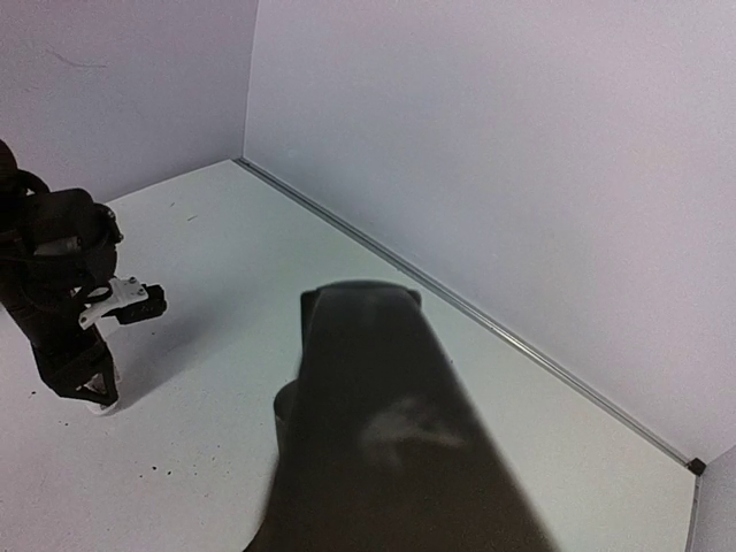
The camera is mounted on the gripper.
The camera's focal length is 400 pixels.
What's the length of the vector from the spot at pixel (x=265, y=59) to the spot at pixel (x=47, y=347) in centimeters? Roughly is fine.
68 cm.

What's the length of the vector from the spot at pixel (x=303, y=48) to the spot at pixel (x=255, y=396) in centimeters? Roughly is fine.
60 cm.

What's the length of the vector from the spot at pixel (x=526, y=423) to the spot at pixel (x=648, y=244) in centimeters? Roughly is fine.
29 cm.

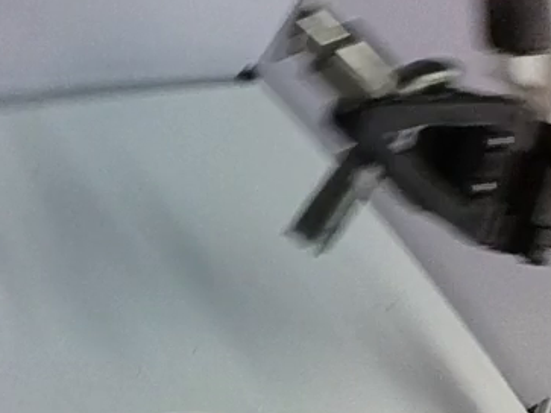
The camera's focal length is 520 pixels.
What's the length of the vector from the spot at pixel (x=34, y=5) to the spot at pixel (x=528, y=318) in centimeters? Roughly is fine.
78 cm.

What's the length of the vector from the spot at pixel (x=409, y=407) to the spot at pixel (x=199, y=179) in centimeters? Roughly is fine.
37 cm.

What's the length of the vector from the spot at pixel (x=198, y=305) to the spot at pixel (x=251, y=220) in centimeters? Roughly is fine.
16 cm.

